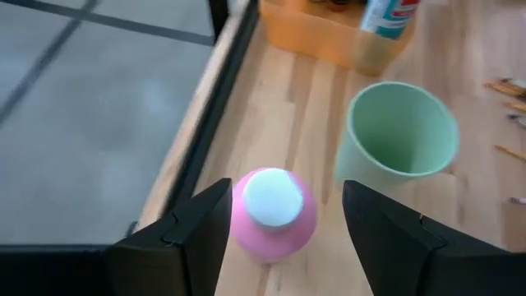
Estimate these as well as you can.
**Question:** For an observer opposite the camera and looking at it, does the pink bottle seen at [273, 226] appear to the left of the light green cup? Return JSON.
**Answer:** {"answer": "no"}

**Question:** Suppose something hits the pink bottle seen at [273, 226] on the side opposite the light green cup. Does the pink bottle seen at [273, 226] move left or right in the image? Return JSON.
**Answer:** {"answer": "right"}

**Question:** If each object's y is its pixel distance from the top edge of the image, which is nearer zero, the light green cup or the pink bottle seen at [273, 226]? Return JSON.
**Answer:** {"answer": "the light green cup"}

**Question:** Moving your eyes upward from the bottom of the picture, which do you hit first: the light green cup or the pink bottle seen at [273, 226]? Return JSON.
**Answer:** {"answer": "the pink bottle"}

